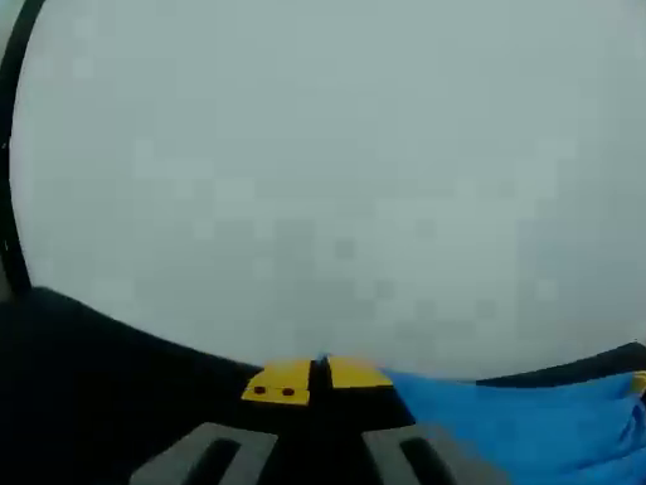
> Is the surface at (414, 124) nearer to the point the photo was taken from than the surface at (357, 281)? Yes or no?
Yes
> Is the surface at (428, 79) nearer to the point the photo was taken from than the surface at (179, 195)? Yes or no?
Yes
> camera to the surface at (461, 165) distance pls
I need it in inches.
~7.0 inches
> What is the depth value of the surface at (256, 145) in inches?
~7.3 inches
